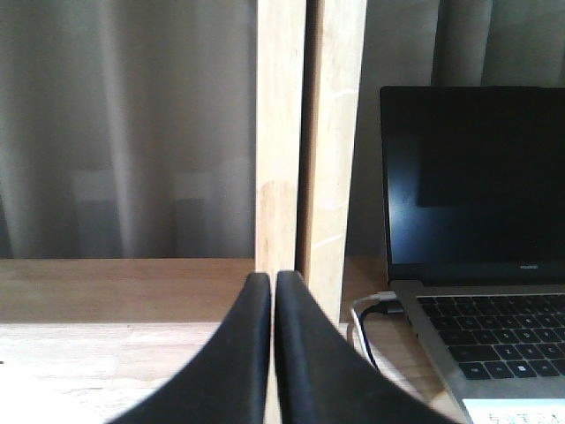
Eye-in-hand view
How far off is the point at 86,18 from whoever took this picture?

about 20.1 inches

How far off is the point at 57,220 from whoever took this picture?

about 22.9 inches

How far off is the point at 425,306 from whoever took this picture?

about 16.5 inches

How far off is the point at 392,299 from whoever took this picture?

about 17.1 inches

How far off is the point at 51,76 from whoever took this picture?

about 20.8 inches

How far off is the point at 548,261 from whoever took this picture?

about 18.6 inches

